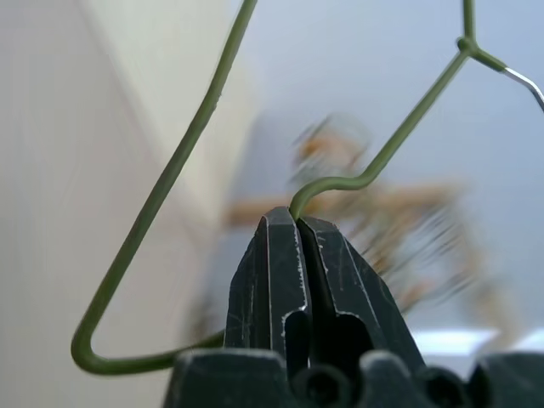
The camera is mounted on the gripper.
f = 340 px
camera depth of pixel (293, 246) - 7.3 cm.
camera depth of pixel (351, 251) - 7.4 cm.
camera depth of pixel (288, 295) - 6.2 cm.
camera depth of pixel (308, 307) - 6.1 cm.
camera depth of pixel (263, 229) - 8.0 cm.
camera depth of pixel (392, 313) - 6.3 cm.
